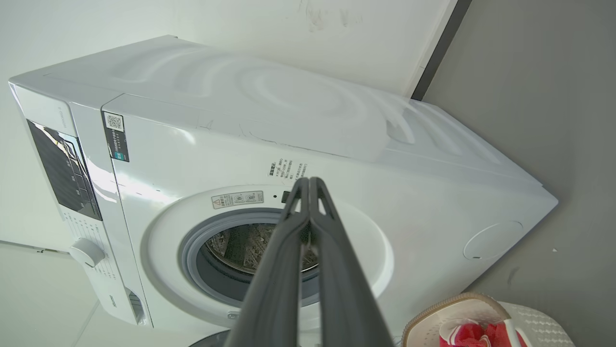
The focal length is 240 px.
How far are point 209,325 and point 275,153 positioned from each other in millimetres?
522

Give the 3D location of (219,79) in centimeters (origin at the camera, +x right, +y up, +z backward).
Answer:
(-16.5, 17.3, -44.4)

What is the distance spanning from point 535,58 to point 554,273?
17.38 inches

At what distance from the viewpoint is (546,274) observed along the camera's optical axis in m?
0.409

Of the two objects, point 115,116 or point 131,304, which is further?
point 131,304

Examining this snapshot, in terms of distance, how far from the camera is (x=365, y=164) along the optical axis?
1.063 ft

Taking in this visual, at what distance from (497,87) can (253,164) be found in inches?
25.26

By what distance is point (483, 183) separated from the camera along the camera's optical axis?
36.8 centimetres

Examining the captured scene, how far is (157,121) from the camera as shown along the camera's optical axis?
0.907 feet

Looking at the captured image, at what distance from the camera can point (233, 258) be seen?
670 mm

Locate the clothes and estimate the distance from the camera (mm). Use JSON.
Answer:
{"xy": [481, 334], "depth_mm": 435}

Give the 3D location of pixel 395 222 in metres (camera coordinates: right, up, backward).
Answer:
(0.144, -0.084, -0.389)

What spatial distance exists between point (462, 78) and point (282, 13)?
0.590m

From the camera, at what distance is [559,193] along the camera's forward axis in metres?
0.413

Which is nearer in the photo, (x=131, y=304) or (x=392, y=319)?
(x=131, y=304)

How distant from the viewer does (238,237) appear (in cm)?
78.2

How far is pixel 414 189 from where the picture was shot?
13.83 inches

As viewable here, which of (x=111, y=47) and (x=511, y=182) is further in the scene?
(x=111, y=47)
